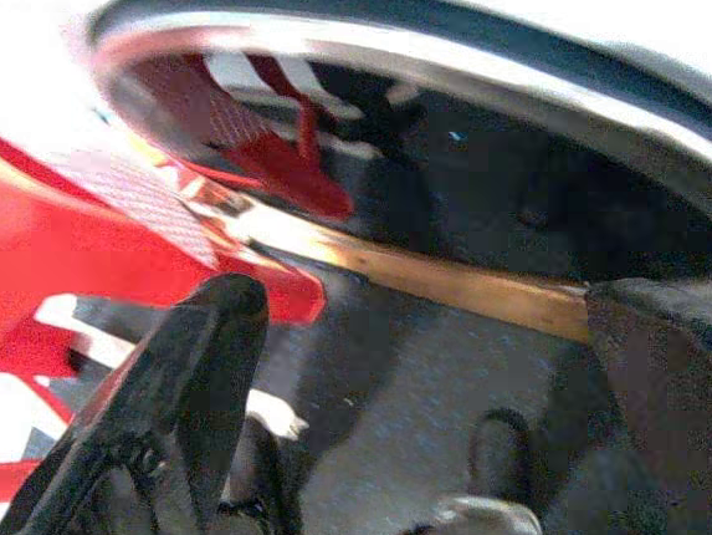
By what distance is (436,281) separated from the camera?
2.346 feet

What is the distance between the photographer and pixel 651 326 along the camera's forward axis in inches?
3.18

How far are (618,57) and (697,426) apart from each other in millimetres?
123

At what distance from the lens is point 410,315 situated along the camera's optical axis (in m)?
0.68

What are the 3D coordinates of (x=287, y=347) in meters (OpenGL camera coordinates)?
(-0.099, -0.116, -0.729)

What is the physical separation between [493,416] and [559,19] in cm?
55.4

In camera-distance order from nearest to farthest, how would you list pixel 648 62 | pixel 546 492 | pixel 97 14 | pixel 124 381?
pixel 124 381 → pixel 648 62 → pixel 97 14 → pixel 546 492

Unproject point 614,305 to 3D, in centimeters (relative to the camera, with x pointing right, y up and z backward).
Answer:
(4.7, -0.7, -9.3)

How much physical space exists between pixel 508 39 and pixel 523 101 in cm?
2.0

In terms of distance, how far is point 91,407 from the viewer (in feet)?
0.20

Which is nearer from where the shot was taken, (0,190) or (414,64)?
(414,64)

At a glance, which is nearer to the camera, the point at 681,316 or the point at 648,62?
the point at 681,316

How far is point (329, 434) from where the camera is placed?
68.7cm

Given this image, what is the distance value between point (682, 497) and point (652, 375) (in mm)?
18

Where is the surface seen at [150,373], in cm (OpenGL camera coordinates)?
(-2.7, -1.4, -6.5)

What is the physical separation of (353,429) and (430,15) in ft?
1.96

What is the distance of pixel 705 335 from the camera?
7.1cm

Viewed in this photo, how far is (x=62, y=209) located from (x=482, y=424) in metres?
0.51

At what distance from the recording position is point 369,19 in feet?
0.55

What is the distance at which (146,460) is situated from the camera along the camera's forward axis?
60mm

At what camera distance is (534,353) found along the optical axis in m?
0.62

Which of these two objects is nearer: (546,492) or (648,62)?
(648,62)

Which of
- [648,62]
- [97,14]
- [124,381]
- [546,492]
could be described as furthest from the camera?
[546,492]
